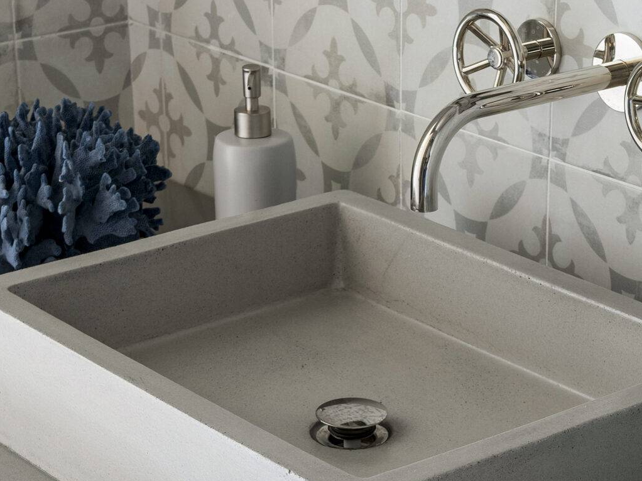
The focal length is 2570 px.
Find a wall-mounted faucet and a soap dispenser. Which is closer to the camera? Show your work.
Wall-mounted faucet: at (614, 73), depth ≈ 228.3 cm
Soap dispenser: at (252, 156), depth ≈ 258.0 cm
Compare the depths: 228.3 < 258.0
Answer: wall-mounted faucet
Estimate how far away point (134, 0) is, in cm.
295.9
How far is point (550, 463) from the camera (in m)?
1.996
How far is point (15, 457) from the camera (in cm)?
225.7
